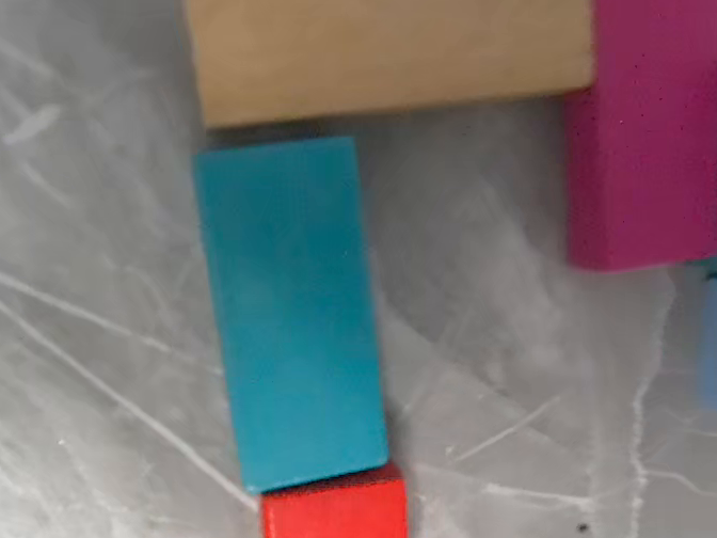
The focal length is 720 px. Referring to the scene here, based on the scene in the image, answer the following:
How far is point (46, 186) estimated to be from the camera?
0.14 metres

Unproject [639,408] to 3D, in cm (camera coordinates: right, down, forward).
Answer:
(6.8, 3.2, 16.9)

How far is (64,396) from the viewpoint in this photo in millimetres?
142

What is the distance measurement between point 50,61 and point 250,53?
3.7cm

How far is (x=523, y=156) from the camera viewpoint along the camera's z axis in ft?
0.52

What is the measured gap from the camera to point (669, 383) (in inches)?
6.69

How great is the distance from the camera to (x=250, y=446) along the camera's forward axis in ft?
0.44

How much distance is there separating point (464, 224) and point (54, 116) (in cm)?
8.2

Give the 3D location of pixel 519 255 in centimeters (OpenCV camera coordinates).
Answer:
(3.6, -0.2, 15.9)

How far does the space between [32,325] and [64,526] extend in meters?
0.04

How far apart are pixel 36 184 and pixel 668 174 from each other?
12.3 cm

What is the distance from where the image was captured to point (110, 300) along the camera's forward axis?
142 millimetres

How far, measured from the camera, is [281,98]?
5.23 inches

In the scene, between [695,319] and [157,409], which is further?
[695,319]

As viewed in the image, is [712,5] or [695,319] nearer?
[712,5]

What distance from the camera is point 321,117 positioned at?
13.7 cm

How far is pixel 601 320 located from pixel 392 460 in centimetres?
5.7

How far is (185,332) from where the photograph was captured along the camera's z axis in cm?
14.6

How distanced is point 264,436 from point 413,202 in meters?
0.06

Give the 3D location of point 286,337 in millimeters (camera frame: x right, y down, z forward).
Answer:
(-13, 13, 135)

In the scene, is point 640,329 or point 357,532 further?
point 640,329
